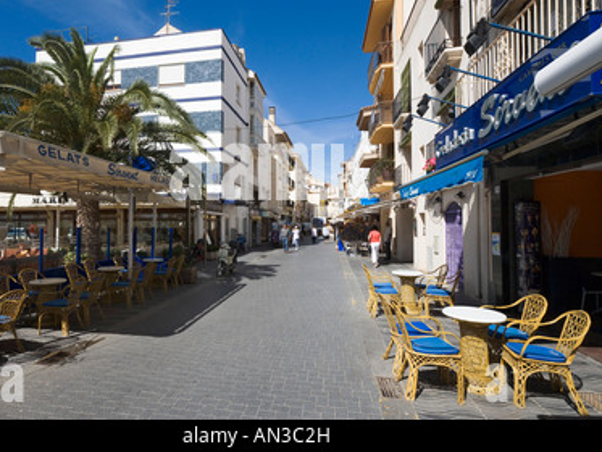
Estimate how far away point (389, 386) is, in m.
4.730
